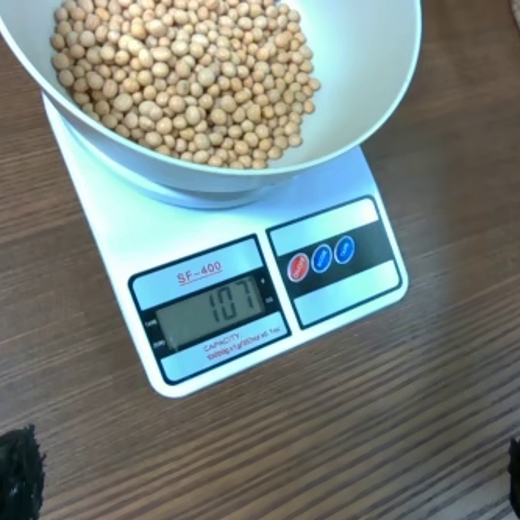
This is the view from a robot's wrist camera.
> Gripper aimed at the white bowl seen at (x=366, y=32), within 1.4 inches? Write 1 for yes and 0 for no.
0
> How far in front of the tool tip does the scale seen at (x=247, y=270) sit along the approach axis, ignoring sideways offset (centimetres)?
16.3 centimetres
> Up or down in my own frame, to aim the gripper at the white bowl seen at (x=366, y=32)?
Up
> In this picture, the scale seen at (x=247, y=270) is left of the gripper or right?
Left
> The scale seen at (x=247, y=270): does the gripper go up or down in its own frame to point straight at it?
Down
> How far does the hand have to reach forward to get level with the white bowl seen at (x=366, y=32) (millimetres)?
196 millimetres
